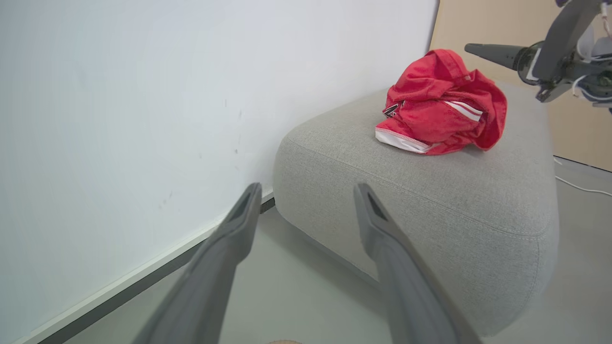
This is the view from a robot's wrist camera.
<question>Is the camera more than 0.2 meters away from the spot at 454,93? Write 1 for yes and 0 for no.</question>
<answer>1</answer>
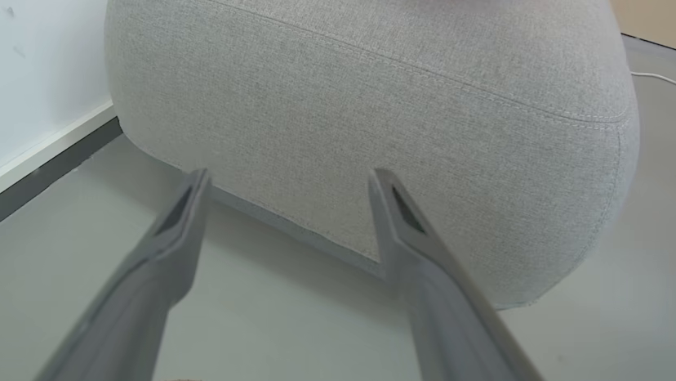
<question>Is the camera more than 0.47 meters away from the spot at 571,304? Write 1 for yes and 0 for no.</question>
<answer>1</answer>
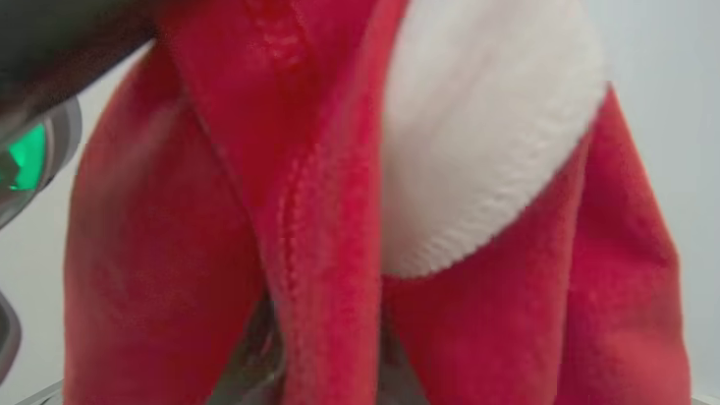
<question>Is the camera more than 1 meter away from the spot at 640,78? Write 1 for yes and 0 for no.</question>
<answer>0</answer>
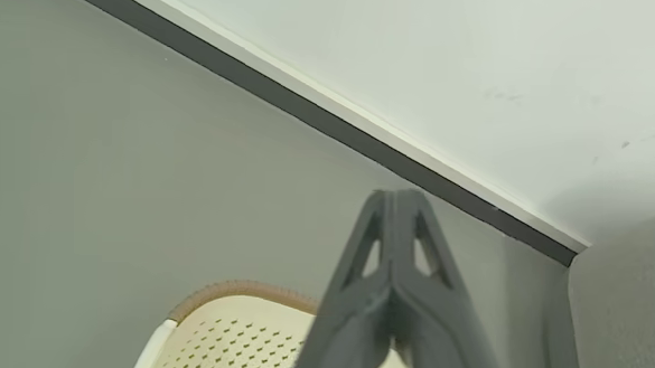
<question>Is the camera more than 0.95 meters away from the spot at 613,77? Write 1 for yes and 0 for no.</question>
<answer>0</answer>
